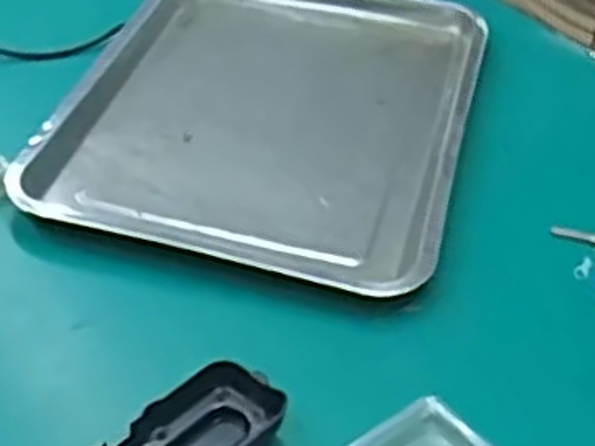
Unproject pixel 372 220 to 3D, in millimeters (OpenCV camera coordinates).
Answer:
(51, -2, 683)

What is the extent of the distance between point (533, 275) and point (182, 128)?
10.93 inches

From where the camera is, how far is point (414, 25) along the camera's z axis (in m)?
0.874

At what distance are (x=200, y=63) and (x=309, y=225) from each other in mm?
209

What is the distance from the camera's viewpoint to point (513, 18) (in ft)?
2.884

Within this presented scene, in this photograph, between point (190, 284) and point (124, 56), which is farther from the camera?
point (124, 56)

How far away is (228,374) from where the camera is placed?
537mm

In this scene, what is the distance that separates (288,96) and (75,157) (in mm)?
187

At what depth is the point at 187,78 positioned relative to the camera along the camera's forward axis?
2.637 feet

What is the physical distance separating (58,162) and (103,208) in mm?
52

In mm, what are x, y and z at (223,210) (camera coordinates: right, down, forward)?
(-51, -9, 690)

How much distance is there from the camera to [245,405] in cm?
54.3

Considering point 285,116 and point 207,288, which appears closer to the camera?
point 207,288

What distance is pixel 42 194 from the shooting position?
2.178 feet

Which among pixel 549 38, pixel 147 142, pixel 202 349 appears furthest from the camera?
pixel 549 38

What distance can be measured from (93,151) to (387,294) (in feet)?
0.795

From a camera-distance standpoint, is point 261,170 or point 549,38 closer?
point 261,170

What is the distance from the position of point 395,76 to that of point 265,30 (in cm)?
12.2

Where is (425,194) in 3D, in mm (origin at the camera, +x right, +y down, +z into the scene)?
(87, -20, 685)

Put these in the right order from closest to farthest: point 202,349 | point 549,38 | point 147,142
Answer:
point 202,349
point 147,142
point 549,38

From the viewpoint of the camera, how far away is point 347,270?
2.140 feet

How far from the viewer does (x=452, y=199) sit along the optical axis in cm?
68.0

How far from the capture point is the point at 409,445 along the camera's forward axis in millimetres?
534
